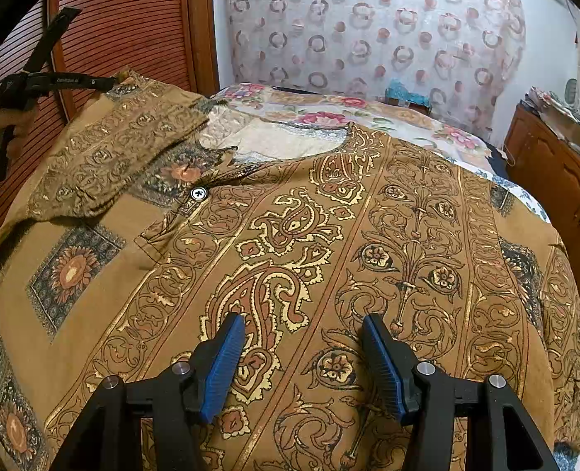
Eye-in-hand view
Given point (331, 156) and point (487, 281), return the one closer to the camera.
1: point (331, 156) 2: point (487, 281)
-> 2
Give the 3D distance separating point (331, 156) and point (487, 281).
1: 18 centimeters 2: 10 centimeters
-> 1
Which of point (314, 163) and point (208, 269) is at the front, depth-wise?
1: point (314, 163) 2: point (208, 269)
-> 2
Distance of point (227, 95) from the lens?
1: 234 centimeters 2: 476 centimeters 3: 115 centimeters 4: 969 centimeters
-> 3
Which is closer to where the photo was taken from, point (173, 396) or point (268, 226)?
1: point (268, 226) 2: point (173, 396)
-> 2
Determine the distance from point (268, 226) to point (314, 163).
1: 9 centimeters 2: 19 centimeters
-> 1
